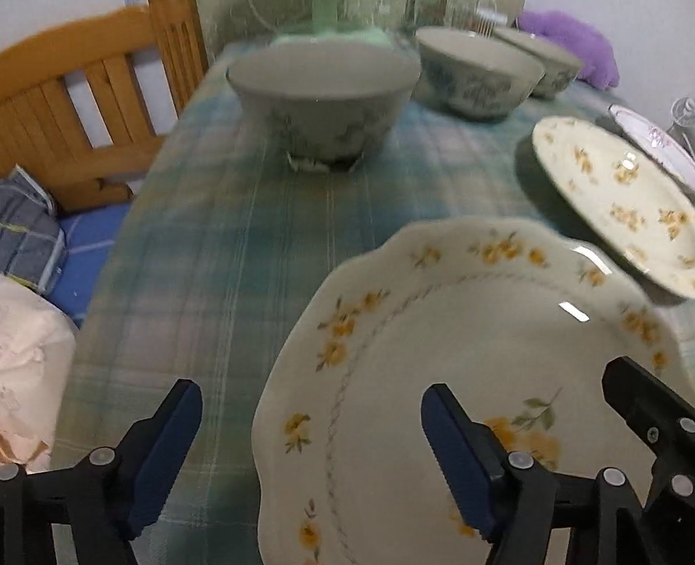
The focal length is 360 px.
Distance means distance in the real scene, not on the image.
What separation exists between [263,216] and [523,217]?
0.174 m

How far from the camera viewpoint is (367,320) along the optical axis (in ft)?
0.483

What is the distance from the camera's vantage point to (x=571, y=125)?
26.2 cm

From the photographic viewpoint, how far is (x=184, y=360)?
0.152 m

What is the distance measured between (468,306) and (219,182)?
17.8 cm

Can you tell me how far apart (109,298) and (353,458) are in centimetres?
15.5

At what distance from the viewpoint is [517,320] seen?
0.538 feet

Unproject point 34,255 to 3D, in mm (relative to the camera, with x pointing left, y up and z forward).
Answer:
(592, 56, 487)

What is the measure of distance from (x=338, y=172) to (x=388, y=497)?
7.84 inches

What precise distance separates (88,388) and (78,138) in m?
0.692

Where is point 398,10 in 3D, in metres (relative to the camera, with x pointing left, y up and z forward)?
(-0.098, 0.449, 0.464)

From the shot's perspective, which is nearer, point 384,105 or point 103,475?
point 103,475

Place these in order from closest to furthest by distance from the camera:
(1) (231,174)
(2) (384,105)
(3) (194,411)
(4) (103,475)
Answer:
(4) (103,475), (3) (194,411), (2) (384,105), (1) (231,174)

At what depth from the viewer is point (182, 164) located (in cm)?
24.2

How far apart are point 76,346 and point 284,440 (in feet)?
0.434

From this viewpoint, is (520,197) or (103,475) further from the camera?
(520,197)

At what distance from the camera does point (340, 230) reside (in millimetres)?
206

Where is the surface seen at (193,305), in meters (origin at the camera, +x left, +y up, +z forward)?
(0.078, -0.012, 0.171)

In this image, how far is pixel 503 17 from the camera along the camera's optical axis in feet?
1.344

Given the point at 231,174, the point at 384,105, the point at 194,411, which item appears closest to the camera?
the point at 194,411

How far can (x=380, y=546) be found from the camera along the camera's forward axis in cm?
10.5

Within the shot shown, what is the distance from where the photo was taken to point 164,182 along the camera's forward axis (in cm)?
22.9

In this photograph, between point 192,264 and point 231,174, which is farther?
point 231,174
